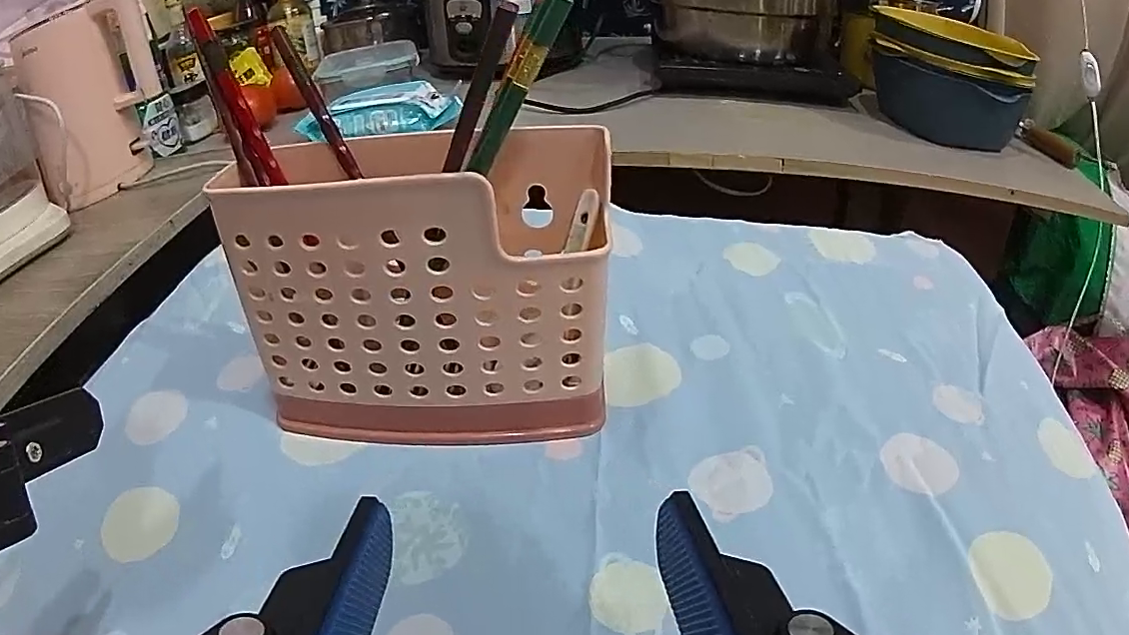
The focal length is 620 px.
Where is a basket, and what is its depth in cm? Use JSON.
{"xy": [407, 306], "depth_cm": 27.2}
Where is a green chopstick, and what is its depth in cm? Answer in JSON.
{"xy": [546, 22], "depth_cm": 19.7}
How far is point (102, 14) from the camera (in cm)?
50.4
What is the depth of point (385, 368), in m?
0.30
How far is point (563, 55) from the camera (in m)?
0.85
